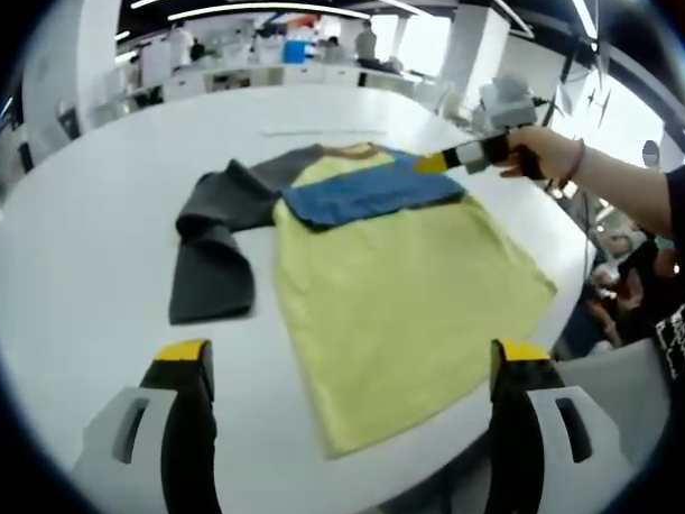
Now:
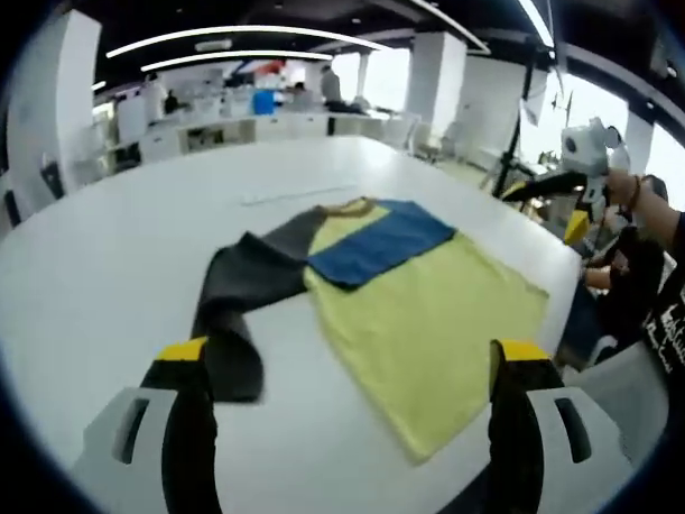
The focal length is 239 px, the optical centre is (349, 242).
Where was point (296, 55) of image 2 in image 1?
[332, 11]
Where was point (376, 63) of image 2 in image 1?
[414, 27]
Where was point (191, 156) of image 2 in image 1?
[212, 94]
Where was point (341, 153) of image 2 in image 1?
[367, 102]
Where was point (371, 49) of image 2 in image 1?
[411, 14]
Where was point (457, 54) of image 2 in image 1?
[499, 31]
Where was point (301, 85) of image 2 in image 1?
[334, 40]
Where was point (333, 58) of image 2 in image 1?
[370, 18]
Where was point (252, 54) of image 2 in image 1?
[286, 6]
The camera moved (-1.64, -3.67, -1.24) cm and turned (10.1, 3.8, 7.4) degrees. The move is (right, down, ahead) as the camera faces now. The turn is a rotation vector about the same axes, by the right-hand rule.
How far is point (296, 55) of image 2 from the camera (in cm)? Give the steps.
Same point in image 1: (332, 11)
Lens distortion: too large to triangulate
Depth by eye ≈ 497.4 cm
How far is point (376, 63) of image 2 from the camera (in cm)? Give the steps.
Same point in image 1: (414, 27)
Lens distortion: too large to triangulate
Depth by eye ≈ 458.4 cm
